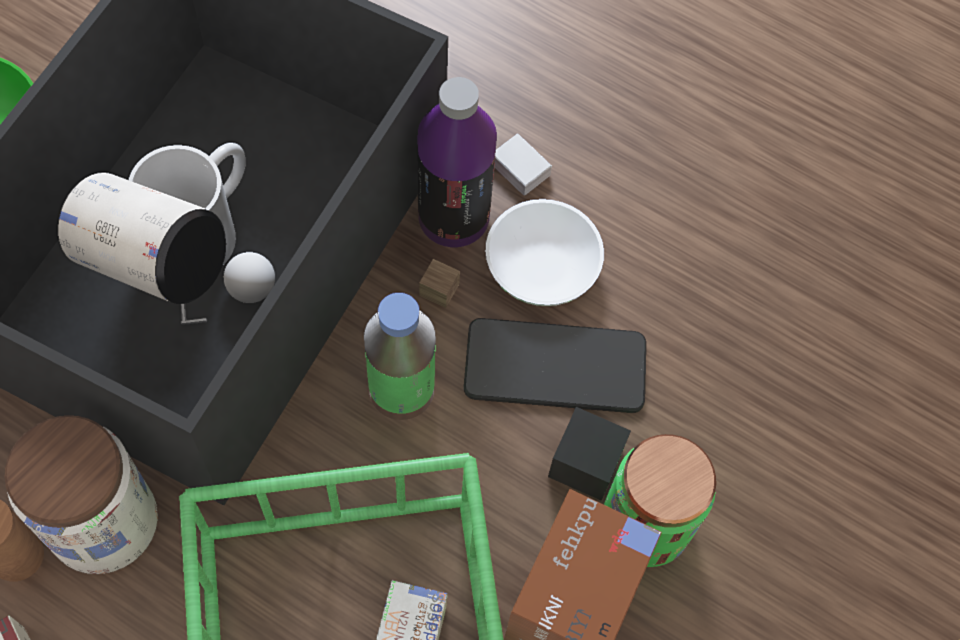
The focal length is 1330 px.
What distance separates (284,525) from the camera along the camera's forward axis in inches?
41.48

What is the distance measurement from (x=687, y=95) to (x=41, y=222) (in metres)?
0.593

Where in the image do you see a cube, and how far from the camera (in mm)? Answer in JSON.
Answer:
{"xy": [439, 283], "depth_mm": 1132}

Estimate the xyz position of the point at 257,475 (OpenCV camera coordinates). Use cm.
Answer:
(-18.0, 12.6, 108.1)

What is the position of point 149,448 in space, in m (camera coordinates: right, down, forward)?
(-0.253, 0.098, 1.022)

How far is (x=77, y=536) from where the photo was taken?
37.18 inches

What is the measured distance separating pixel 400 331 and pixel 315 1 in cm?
30.8

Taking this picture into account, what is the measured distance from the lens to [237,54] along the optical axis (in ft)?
4.058

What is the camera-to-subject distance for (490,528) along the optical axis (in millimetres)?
1070

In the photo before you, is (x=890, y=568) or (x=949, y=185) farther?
(x=949, y=185)

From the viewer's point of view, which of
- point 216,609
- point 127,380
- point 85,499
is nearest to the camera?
point 85,499

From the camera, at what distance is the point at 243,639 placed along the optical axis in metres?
1.026

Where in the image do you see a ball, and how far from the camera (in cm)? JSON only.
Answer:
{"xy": [249, 277], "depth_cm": 110.8}

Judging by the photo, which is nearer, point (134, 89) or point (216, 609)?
point (216, 609)

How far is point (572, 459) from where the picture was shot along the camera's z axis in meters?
1.047

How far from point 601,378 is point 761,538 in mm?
184

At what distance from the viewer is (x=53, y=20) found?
126.1 cm

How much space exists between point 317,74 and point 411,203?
14.4 centimetres

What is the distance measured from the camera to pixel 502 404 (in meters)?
1.115
